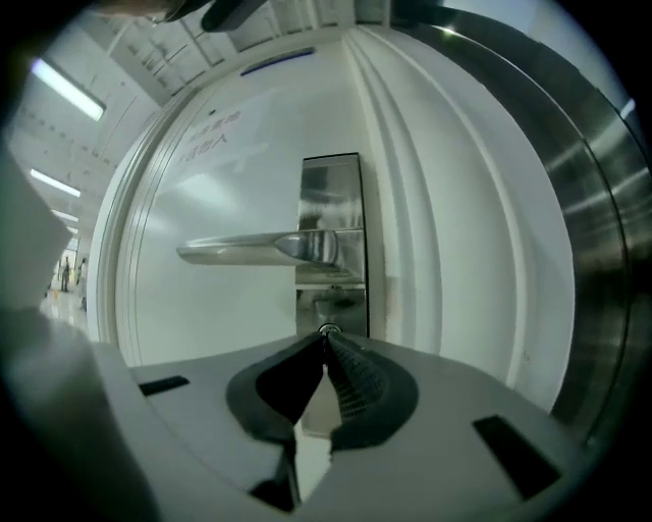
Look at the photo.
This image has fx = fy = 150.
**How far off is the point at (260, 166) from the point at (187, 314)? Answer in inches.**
9

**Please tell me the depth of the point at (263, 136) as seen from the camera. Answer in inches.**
8

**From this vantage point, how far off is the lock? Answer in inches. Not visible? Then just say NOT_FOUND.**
5

